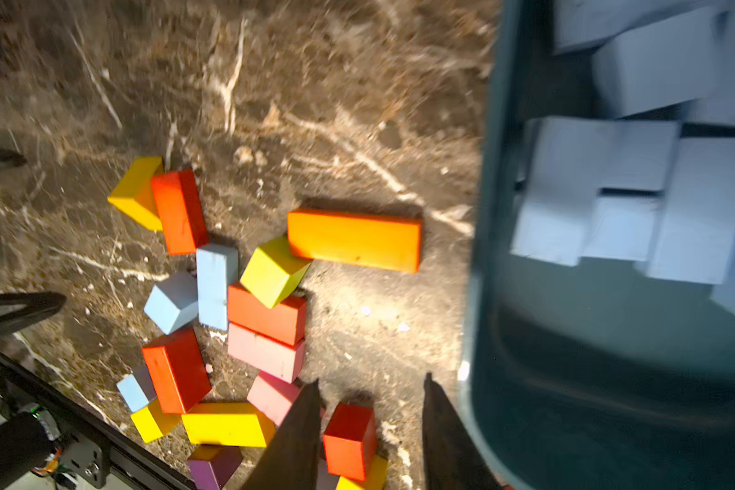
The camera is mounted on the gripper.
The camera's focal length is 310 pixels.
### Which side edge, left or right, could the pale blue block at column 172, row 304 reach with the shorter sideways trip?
left

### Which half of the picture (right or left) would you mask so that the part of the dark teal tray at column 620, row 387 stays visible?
left

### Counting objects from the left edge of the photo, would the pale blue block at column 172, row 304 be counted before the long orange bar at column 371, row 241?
yes

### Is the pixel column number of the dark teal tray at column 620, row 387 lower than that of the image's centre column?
no

